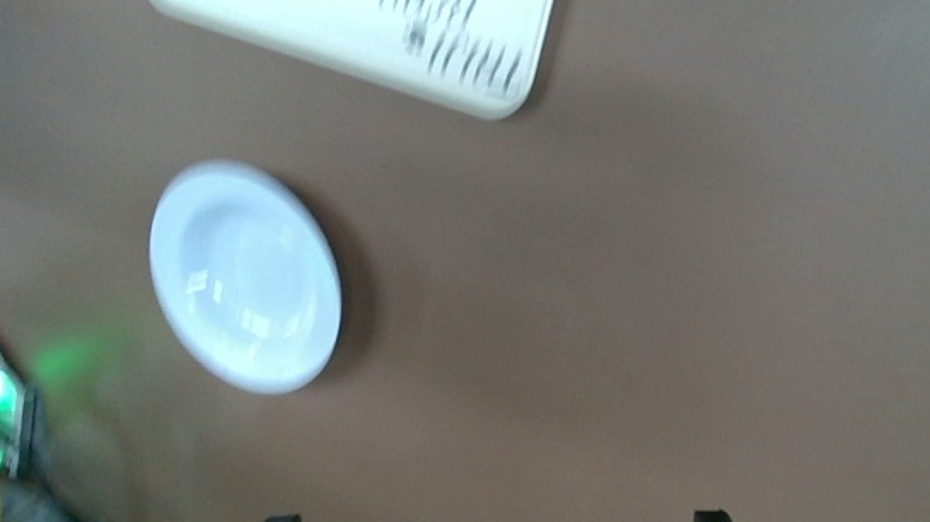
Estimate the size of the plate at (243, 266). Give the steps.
True size ≈ 22.8 cm
Opposite edges: (190, 167), (299, 386)
Apparent size = sqrt((299 - 190)^2 + (386 - 167)^2) = 245 px
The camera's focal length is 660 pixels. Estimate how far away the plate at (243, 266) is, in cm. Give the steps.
Distance = focal length * true size / apparent size = 660 * 22.8 / 245 = 61.4 cm
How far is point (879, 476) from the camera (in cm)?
51.9
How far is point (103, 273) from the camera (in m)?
0.739
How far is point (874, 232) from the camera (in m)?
0.465
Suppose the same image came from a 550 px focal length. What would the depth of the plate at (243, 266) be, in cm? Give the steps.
Distance = focal length * true size / apparent size = 550 * 22.8 / 245 = 51.2 cm
